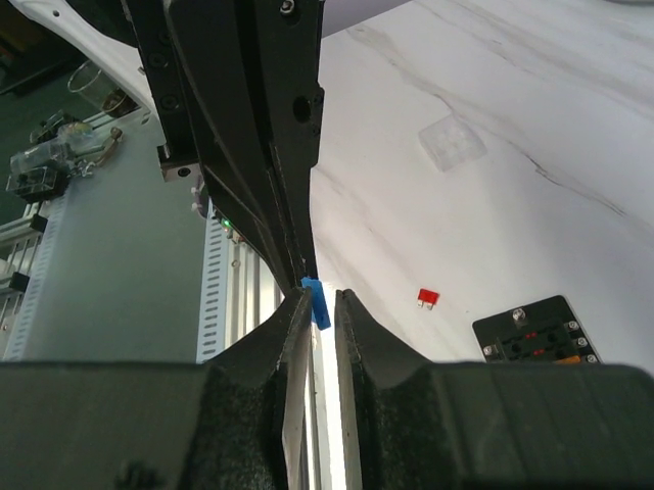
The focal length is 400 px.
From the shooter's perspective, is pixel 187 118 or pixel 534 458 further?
pixel 187 118

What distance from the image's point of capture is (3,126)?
3134mm

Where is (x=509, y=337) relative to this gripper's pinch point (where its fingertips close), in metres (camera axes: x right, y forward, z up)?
(0.167, 0.210, -0.063)

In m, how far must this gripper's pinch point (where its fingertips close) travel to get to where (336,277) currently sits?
0.32

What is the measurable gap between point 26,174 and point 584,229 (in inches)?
38.09

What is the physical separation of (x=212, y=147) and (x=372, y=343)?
121 millimetres

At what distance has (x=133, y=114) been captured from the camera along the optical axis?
0.85m

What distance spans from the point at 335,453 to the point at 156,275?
0.37 m

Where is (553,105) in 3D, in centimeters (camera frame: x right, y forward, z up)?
(25.9, 46.0, 16.5)

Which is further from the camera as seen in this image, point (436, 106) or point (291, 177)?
point (436, 106)

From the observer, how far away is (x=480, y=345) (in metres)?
0.37

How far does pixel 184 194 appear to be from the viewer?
0.66m

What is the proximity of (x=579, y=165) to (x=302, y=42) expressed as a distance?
1.277ft

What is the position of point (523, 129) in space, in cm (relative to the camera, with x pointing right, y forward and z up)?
(22.5, 46.2, 13.8)

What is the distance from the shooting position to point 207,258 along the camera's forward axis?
570 millimetres

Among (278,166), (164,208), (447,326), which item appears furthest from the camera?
(164,208)

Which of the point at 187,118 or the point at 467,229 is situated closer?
the point at 187,118

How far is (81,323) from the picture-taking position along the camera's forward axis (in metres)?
0.62

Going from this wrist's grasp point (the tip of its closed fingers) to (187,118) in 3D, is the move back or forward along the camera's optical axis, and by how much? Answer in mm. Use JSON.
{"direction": "forward", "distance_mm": 25}

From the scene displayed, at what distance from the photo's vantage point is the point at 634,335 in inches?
13.12

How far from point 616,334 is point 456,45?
0.43m

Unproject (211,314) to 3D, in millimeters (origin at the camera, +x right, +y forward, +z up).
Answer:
(-155, 524, -88)

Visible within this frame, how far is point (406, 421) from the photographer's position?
45mm

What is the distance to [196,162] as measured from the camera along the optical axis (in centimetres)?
19.3

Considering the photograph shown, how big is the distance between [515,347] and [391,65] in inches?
17.53

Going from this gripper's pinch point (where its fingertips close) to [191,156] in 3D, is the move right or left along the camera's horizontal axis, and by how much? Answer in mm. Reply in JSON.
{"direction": "left", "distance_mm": 61}

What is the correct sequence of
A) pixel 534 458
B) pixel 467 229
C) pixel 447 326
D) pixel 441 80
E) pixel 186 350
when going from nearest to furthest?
1. pixel 534 458
2. pixel 447 326
3. pixel 467 229
4. pixel 186 350
5. pixel 441 80
